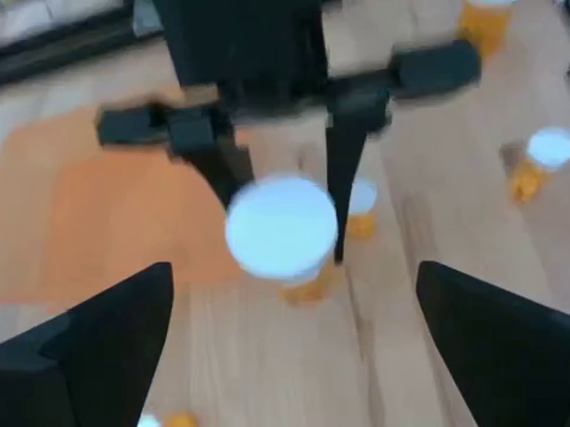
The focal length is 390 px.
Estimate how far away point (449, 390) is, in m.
0.266
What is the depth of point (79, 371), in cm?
6.3
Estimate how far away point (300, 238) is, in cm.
14.7
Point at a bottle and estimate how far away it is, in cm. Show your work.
Position in the image: (485, 15)
Endpoints: (460, 20), (507, 26)
Size in the image = √((507 − 460)² + (26 − 20)²) = 47 px
Physical size ≈ 4.0 cm
Depth = focal length × physical size ÷ size in the image = 390 × 4.0 ÷ 47 = 33.2 cm
